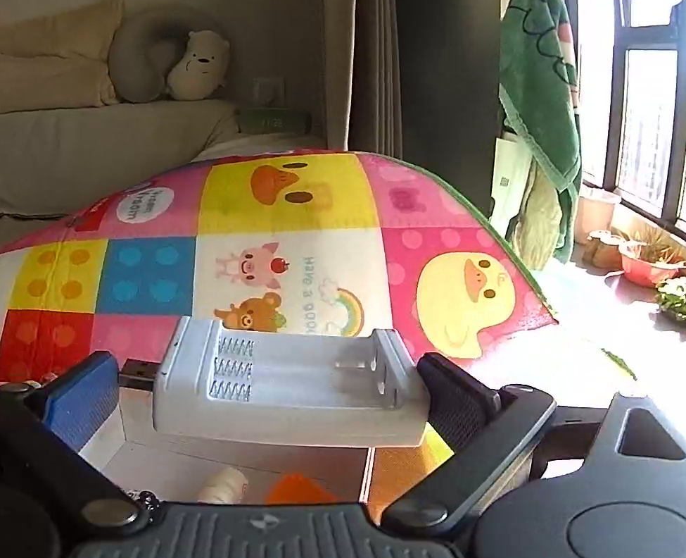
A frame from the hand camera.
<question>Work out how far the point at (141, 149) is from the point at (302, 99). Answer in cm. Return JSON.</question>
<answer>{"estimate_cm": 45.2}</answer>
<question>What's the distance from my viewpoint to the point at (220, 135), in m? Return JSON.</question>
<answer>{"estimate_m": 1.104}</answer>
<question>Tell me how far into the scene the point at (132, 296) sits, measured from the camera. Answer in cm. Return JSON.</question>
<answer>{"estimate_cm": 50.1}</answer>
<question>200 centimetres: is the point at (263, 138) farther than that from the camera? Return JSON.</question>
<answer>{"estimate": false}</answer>
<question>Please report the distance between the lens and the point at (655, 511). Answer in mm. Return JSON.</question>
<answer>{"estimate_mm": 57}</answer>
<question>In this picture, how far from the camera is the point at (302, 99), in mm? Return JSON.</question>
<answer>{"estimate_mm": 1334}</answer>
